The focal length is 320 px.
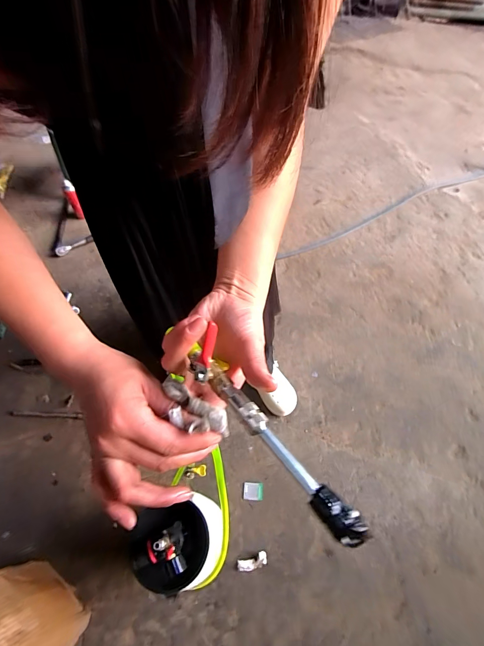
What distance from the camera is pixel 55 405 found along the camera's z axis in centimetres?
108.2

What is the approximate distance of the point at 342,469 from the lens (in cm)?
95.2

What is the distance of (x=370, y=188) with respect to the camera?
1604 millimetres

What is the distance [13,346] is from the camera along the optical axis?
123.5cm

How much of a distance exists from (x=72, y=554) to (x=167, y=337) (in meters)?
0.927

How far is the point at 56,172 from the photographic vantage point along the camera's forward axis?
1.576 m

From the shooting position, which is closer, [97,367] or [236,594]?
[97,367]

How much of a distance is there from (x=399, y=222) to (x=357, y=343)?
0.709 metres

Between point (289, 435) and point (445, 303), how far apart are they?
0.815 meters

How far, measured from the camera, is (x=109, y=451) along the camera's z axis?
249 millimetres

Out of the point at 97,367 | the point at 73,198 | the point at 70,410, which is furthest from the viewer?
the point at 73,198

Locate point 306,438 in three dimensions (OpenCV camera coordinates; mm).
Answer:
(203, 362, 1004)

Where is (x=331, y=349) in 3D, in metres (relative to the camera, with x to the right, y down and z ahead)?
(0.329, 0.097, 1.173)

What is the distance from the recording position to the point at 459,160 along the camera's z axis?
182.0 centimetres

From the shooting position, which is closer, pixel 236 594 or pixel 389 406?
pixel 236 594

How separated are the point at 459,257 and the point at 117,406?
1588mm

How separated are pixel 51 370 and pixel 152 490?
13.7cm

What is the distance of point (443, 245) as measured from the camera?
143.0 cm

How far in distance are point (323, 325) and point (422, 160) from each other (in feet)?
4.289

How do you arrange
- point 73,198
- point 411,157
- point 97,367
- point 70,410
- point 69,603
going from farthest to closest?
1. point 411,157
2. point 73,198
3. point 70,410
4. point 69,603
5. point 97,367

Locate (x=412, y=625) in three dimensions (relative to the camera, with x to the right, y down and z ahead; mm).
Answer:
(422, 747, 794)

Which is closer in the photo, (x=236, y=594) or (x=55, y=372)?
(x=55, y=372)

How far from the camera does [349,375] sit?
1.129m
